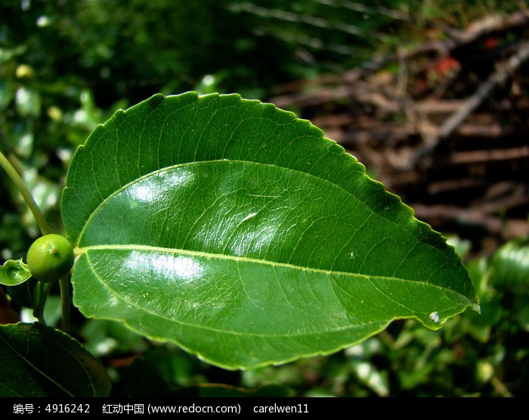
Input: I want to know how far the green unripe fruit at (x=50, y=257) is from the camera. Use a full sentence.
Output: Seen from the camera, the green unripe fruit at (x=50, y=257) lies at a depth of 0.096 m.
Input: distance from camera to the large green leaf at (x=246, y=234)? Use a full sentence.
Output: From the viewpoint of this photo, the large green leaf at (x=246, y=234) is 0.101 m away.
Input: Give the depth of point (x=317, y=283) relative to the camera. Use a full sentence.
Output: Point (x=317, y=283) lies at roughly 0.100 m from the camera.
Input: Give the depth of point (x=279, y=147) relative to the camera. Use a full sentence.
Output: Looking through the camera, point (x=279, y=147) is about 0.102 m away.
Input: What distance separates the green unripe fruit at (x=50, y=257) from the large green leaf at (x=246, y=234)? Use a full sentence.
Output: The Euclidean distance from the green unripe fruit at (x=50, y=257) to the large green leaf at (x=246, y=234) measures 0.026 m.
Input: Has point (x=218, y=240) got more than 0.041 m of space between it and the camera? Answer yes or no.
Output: Yes.
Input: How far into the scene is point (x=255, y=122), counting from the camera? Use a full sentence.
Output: Along the camera's viewing axis, point (x=255, y=122) is 0.101 m out.
